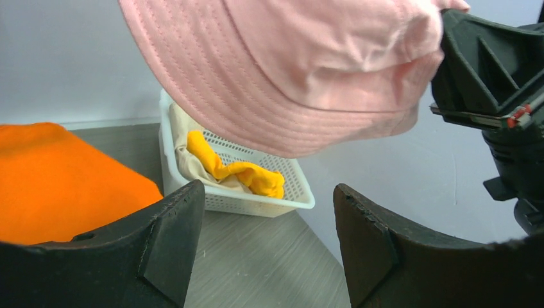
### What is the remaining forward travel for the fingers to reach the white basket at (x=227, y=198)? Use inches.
7.1

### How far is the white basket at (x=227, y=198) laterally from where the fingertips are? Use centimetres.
left: 7.7

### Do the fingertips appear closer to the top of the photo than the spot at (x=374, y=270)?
yes

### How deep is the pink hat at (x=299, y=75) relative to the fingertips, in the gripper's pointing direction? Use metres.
0.059

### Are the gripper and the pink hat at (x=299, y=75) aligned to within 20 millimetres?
no

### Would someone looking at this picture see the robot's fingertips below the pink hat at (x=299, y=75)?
yes

